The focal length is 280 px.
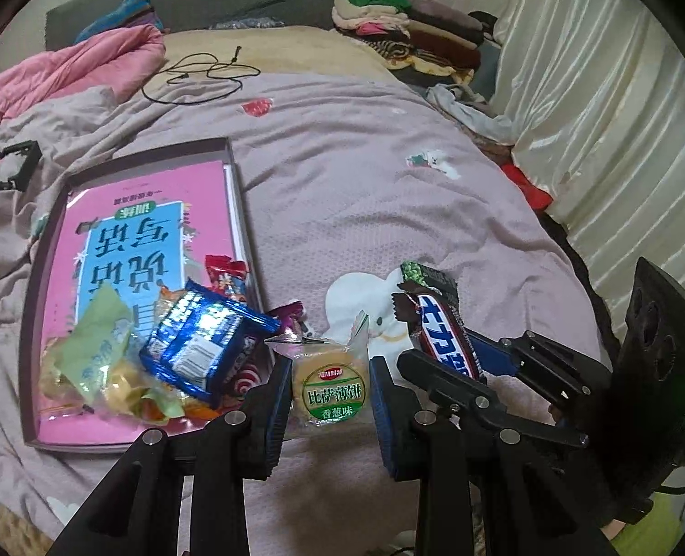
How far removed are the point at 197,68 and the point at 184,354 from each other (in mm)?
804

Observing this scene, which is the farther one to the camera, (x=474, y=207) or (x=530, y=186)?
(x=530, y=186)

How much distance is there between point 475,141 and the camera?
1.163 m

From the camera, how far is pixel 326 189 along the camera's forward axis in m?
0.306

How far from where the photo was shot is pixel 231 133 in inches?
12.70

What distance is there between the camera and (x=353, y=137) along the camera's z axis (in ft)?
1.255

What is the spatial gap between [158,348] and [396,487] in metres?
0.192

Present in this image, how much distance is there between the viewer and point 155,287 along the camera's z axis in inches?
7.85

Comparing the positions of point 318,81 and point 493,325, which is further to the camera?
point 318,81

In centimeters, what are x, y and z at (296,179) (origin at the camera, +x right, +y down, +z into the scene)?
(-5.1, -11.2, 30.5)

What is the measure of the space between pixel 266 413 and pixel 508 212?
1.324 feet

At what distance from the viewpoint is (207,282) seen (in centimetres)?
21.4

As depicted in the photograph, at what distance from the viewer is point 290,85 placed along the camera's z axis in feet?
1.563

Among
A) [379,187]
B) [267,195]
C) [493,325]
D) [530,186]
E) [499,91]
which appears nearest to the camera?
[493,325]

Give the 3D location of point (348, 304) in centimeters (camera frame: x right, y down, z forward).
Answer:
(0.5, 2.2, 23.1)

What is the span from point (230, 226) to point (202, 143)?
12.6 cm

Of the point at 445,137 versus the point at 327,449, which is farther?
the point at 445,137

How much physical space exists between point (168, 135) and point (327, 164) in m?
0.249

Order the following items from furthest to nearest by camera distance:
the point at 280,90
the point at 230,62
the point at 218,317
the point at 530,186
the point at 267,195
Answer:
the point at 530,186
the point at 230,62
the point at 280,90
the point at 267,195
the point at 218,317

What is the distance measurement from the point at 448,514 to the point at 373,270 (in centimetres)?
21.9

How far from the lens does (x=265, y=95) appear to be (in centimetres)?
43.3

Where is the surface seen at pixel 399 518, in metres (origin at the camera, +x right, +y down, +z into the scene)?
(0.045, 0.180, 0.151)

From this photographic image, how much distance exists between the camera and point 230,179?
27.4cm
